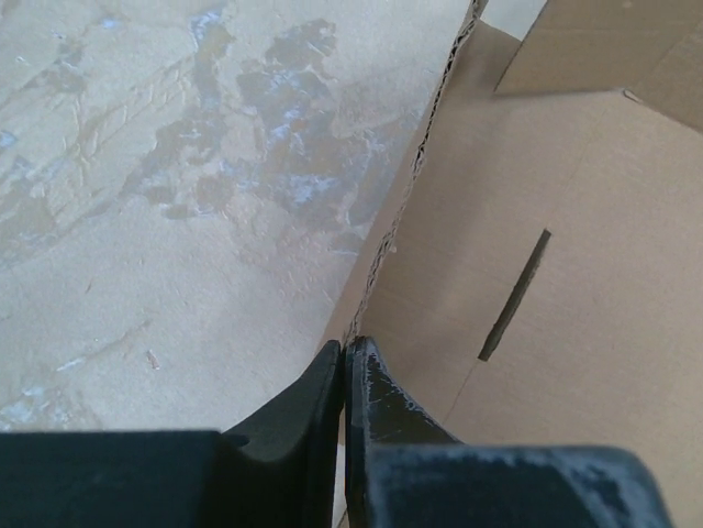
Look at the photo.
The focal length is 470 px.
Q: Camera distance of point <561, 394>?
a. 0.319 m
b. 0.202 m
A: b. 0.202 m
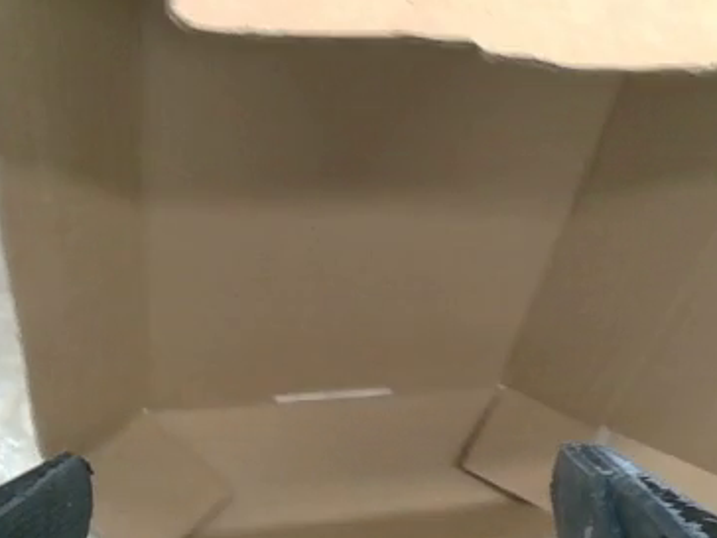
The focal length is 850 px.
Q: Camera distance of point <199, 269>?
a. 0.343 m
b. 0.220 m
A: a. 0.343 m
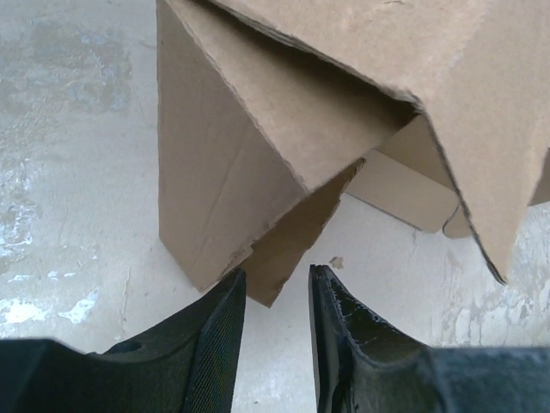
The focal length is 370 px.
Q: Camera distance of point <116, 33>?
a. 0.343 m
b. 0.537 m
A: a. 0.343 m
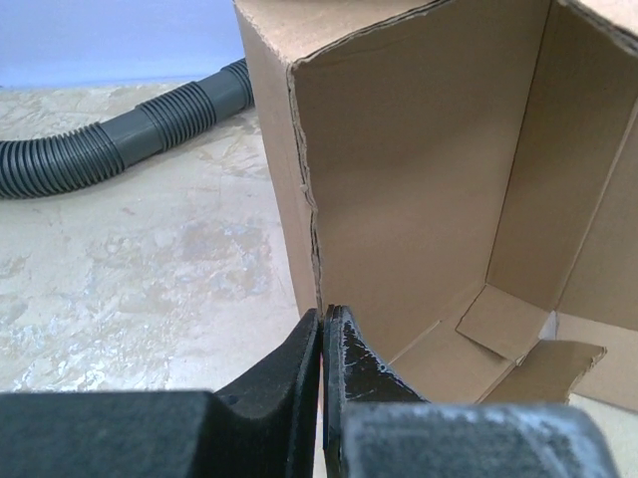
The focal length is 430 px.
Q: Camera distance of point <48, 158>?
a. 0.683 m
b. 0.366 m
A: b. 0.366 m
